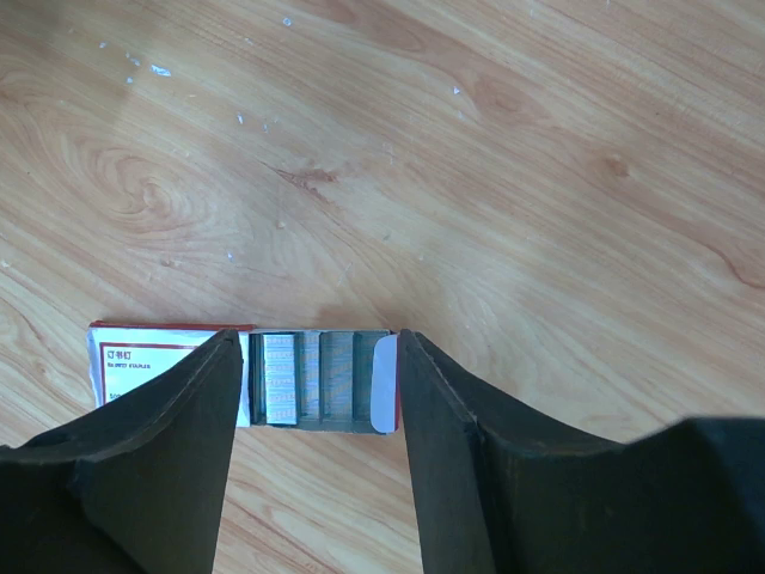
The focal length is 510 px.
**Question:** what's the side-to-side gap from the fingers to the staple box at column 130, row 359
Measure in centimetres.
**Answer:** 7.5 cm to the left

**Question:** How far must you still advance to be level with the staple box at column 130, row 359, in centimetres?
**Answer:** 2.6 cm

